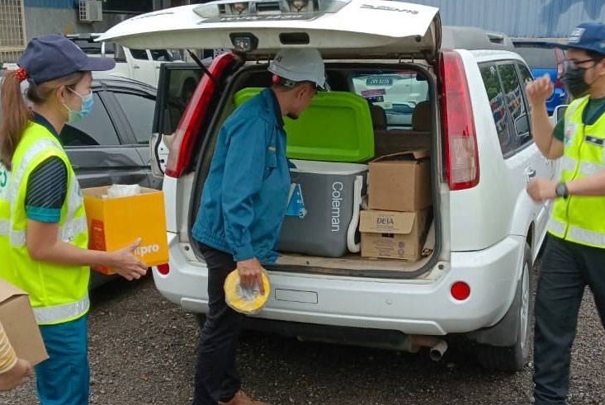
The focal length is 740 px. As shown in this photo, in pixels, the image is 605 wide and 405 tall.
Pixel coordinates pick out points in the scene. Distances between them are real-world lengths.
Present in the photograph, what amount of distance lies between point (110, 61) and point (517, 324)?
227cm

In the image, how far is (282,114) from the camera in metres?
3.28

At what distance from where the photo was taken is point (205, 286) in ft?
11.8

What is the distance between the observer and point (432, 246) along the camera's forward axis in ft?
12.3

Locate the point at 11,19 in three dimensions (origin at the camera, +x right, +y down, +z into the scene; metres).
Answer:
(-6.70, -4.23, 16.74)

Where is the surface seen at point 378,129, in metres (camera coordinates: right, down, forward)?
(0.48, -0.46, 4.70)

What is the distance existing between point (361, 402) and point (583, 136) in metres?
1.66

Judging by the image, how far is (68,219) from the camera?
2.50m

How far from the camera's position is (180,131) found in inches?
152

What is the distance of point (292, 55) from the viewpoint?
126 inches

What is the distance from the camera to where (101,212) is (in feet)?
8.53

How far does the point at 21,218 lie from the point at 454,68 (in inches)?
81.0

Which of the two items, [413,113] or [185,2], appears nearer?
[413,113]

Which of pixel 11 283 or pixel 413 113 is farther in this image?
pixel 413 113

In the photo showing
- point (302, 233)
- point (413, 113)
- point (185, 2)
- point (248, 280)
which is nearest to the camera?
point (248, 280)

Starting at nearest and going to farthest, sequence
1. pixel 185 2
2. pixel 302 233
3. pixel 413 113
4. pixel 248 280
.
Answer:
pixel 248 280 < pixel 302 233 < pixel 413 113 < pixel 185 2

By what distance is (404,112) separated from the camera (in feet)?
16.4

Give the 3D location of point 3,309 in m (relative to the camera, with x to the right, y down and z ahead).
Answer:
(-0.87, 0.31, 2.11)

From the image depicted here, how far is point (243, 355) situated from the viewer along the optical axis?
4.32 metres

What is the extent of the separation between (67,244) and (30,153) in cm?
33

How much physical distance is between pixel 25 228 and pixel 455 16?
56.4 ft

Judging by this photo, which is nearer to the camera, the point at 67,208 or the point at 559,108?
the point at 67,208

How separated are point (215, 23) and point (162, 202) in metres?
0.83
